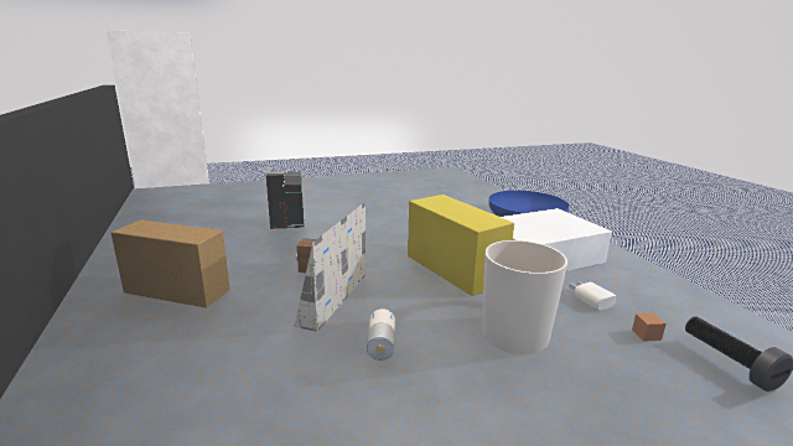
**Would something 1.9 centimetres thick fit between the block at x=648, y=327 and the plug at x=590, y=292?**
yes

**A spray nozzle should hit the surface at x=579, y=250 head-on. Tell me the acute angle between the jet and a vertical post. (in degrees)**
90

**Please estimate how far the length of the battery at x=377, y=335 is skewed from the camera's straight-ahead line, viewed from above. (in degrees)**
0

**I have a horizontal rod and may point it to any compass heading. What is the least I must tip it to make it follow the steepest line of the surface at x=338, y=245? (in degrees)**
90

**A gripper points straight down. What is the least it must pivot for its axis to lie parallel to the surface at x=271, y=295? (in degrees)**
90

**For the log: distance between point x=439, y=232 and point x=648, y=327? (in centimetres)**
25.2

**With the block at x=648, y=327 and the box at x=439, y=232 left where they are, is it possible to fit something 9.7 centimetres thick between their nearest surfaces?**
yes

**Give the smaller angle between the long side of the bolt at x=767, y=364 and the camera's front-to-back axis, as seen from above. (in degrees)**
22

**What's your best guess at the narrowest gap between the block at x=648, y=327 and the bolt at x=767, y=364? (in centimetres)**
1.9

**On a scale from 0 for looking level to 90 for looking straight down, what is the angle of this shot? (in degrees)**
20

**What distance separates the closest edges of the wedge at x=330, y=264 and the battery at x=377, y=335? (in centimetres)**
5.1

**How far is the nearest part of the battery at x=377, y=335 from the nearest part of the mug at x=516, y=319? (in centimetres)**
9.1

